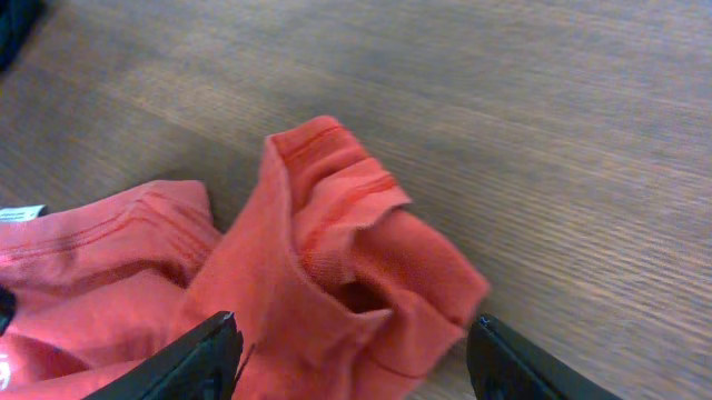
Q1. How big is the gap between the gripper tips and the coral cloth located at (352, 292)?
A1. Estimated at 3.2 cm.

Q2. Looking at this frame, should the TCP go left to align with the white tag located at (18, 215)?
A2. Yes

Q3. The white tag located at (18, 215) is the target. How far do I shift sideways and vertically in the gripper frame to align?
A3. Move the gripper 20.0 cm to the left and 2.6 cm down.

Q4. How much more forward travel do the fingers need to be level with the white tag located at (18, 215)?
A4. That'd be 11.7 cm.

